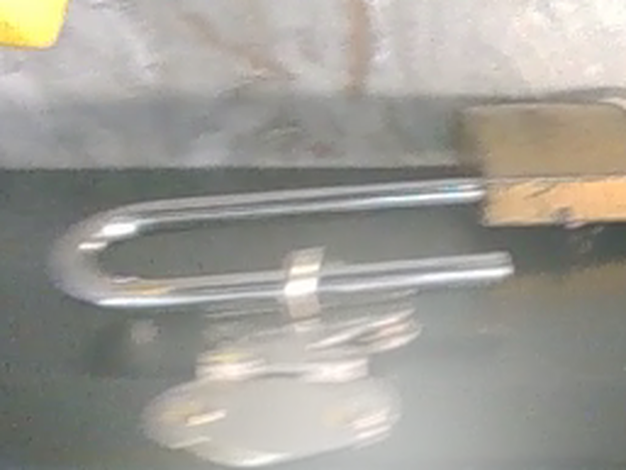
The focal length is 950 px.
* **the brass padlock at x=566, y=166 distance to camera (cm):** 13.1
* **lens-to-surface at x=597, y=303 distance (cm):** 11.3
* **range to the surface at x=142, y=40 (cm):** 16.5
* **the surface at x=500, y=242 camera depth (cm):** 12.8
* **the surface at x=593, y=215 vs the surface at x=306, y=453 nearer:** surface at x=306, y=453
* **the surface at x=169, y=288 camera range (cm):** 11.8
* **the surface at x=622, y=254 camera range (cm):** 12.4
